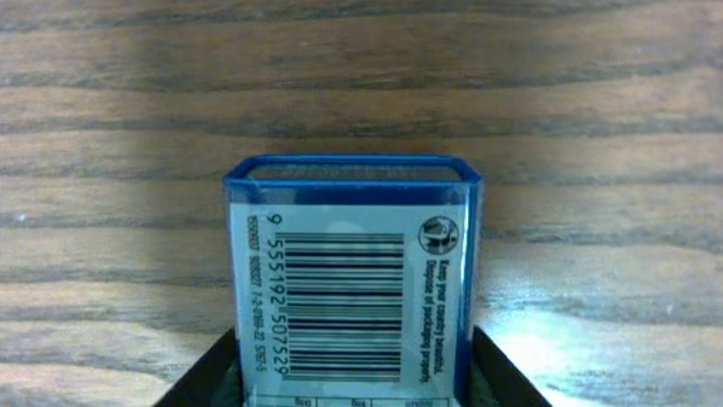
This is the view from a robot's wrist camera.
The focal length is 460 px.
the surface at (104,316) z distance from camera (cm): 10
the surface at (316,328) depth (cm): 7
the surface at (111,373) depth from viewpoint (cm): 10
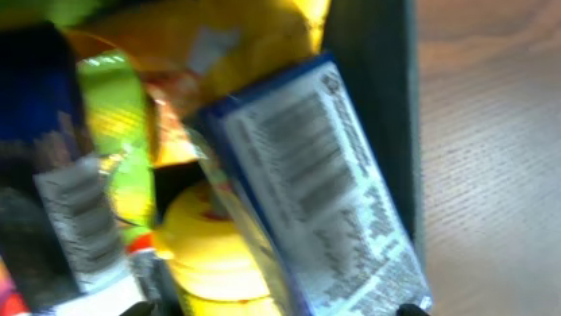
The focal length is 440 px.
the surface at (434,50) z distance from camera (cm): 23
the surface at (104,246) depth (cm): 10
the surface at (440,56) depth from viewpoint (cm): 23
